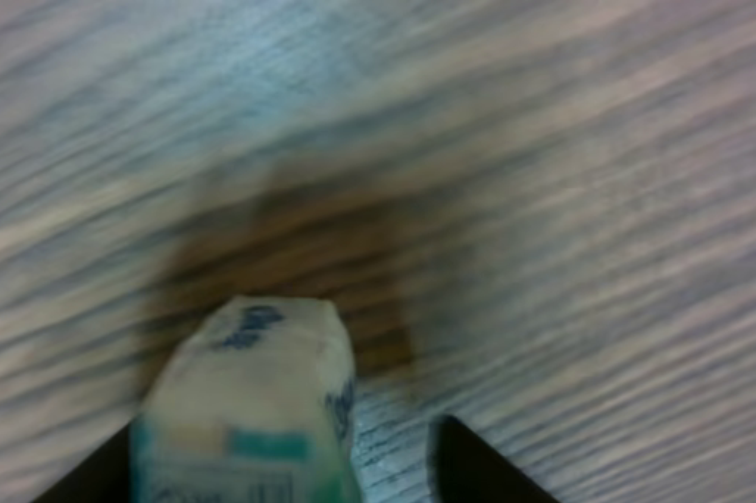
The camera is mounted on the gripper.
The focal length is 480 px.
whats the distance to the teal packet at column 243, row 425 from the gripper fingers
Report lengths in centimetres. 4.0
